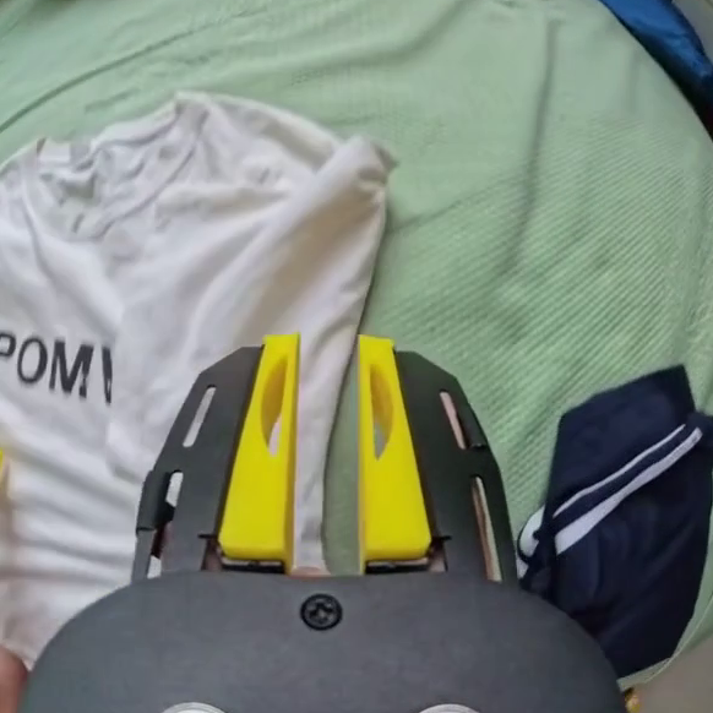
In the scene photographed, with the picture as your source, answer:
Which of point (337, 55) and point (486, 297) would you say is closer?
point (486, 297)

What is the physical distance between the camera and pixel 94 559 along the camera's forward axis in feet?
0.682

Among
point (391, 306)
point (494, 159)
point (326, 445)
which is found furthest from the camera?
point (494, 159)

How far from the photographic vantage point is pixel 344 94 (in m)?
0.275

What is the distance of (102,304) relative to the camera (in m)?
0.230

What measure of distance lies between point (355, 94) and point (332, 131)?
0.194 ft

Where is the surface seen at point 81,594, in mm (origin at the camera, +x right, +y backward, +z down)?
(-248, -204, 223)

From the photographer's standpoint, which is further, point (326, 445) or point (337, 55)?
point (337, 55)

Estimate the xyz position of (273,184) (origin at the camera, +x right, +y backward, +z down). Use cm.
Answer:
(-6.3, -24.6, -13.6)

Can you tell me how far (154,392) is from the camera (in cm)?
22.4

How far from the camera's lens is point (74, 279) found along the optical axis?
0.755 ft

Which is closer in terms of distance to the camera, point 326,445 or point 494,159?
point 326,445

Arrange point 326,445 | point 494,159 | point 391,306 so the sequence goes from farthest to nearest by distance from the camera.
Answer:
point 494,159, point 391,306, point 326,445

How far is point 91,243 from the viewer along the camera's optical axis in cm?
23.4

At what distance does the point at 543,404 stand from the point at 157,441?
0.970ft

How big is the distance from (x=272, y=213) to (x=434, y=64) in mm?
267

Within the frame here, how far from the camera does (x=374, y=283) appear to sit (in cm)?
24.5

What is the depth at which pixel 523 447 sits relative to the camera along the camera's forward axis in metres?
0.246

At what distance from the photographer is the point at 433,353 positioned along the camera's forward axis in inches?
9.46

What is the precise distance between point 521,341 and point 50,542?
0.452 meters

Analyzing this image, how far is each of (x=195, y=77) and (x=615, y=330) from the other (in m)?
0.503

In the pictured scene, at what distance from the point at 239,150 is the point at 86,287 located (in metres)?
0.176

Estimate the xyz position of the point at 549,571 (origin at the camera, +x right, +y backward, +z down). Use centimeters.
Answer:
(14.6, -20.4, 15.7)
